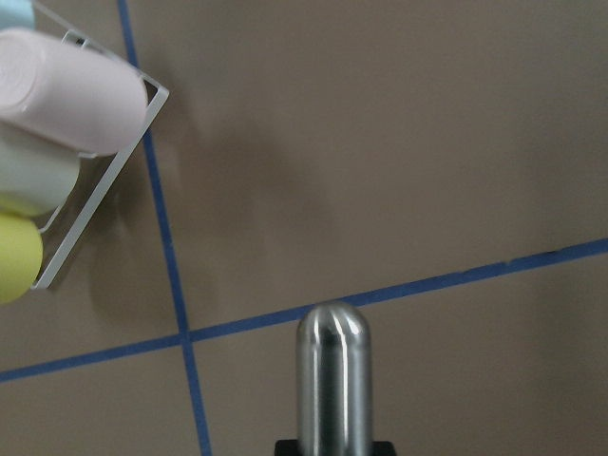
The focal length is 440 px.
Operator: Measure how far the spot at pixel (x=37, y=285) and the spot at pixel (x=347, y=251) are from each other. Give it in cm. Roughly is fine. Number only.
Robot: 30
Operator: So how far away from us is the spot at pixel (x=146, y=356) in this picture in cm? Roughly is fine. Number only.
Robot: 40
Operator: The spot at pixel (x=205, y=168) — depth in cm? Roughly is fine. Number only.
Robot: 41
Operator: Estimate depth: the spot at pixel (x=392, y=115). Give it in cm. Roughly is fine. Number only.
Robot: 37
Operator: Tell me the distance from the viewpoint to the spot at pixel (x=37, y=285). Give it in cm. Roughly is fine. Number only.
Robot: 43
Operator: Compute the norm of the vector from the spot at pixel (x=205, y=168) to the spot at pixel (x=498, y=431). Give it in cm. Roughly is fine. Number only.
Robot: 32
Operator: Which one is more in the foreground, the spot at pixel (x=238, y=76) or the spot at pixel (x=498, y=431)?
Robot: spot at pixel (x=498, y=431)
